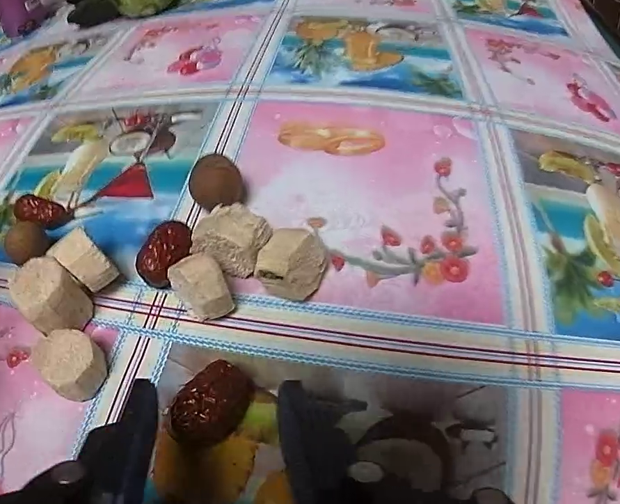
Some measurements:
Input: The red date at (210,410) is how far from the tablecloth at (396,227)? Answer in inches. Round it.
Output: Approximately 4 inches.
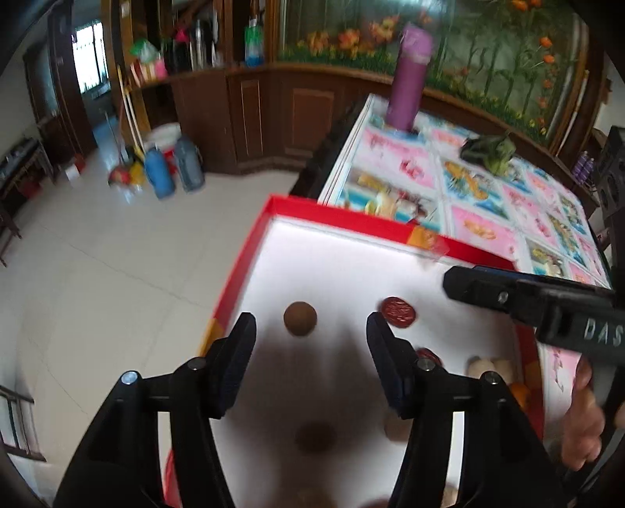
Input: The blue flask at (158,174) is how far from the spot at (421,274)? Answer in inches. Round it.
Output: Approximately 58 inches.
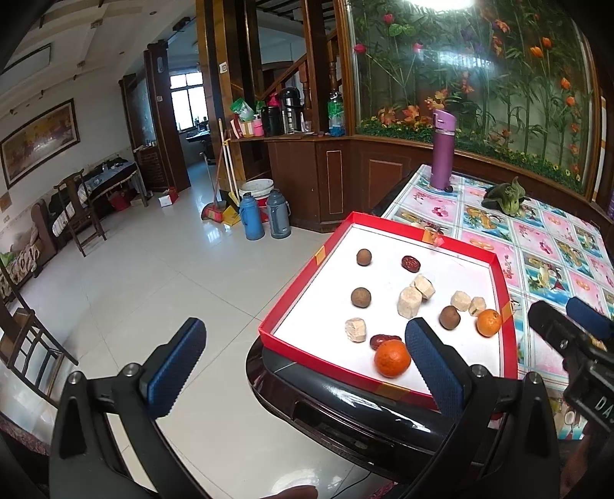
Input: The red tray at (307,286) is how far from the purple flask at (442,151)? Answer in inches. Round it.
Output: Approximately 20 inches.
